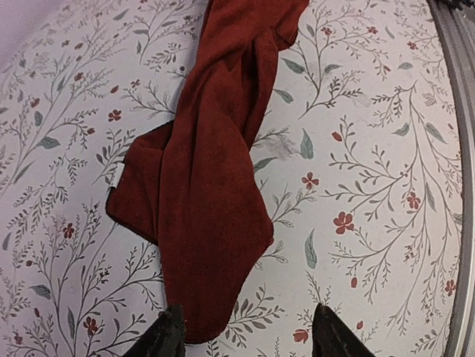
**how far is the maroon towel seen at [186, 193] off the gripper centerline, left or right? Round it.**
Left by 0.05 metres

**Going 0.09 metres along the direction the fingers point: short of the maroon towel seen at [186, 193] still? Yes or no?**
Yes

